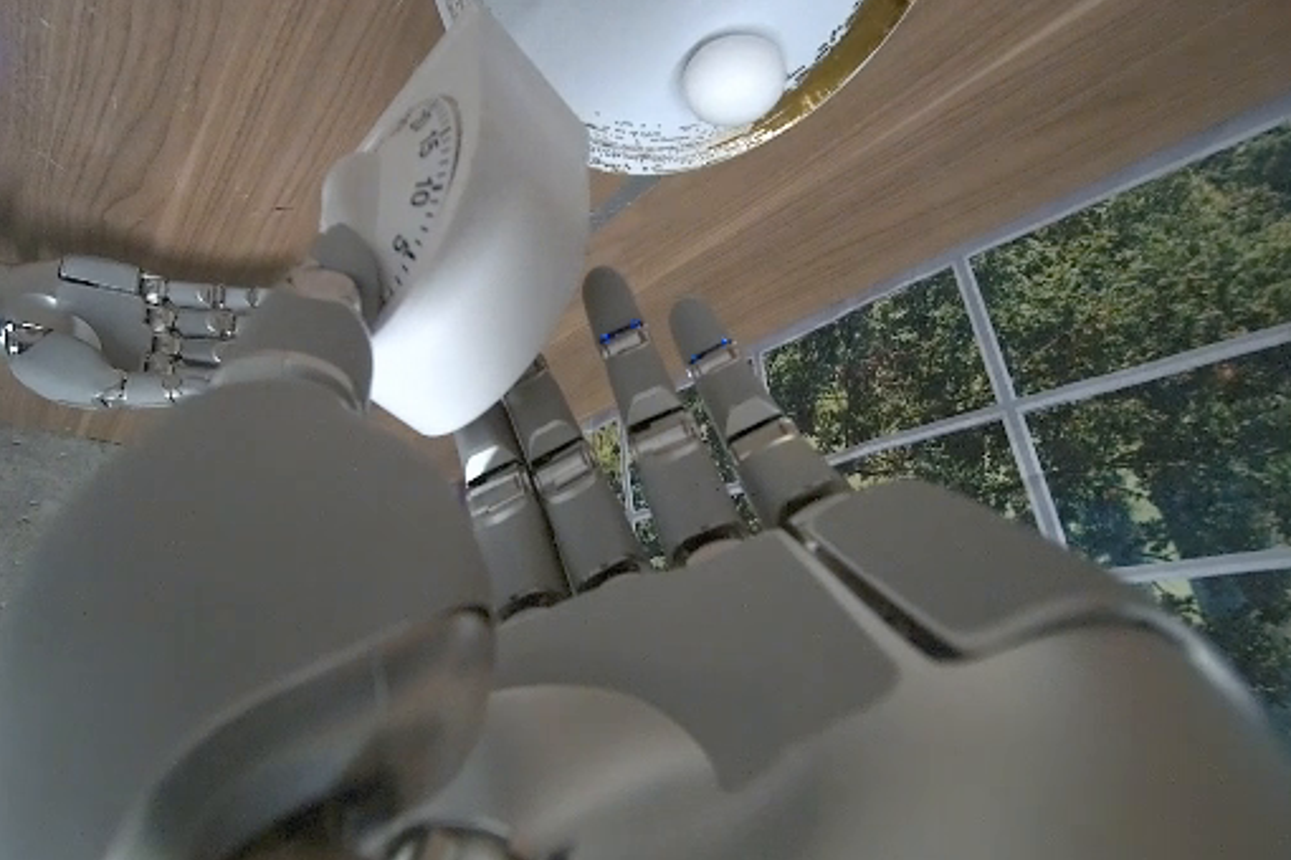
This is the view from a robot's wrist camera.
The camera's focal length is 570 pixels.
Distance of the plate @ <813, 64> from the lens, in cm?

About 34.3 centimeters.

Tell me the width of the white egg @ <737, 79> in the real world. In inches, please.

It measures about 2.4 inches.

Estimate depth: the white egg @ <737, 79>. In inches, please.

12.6 inches.

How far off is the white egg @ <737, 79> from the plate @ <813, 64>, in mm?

62 millimeters or so.

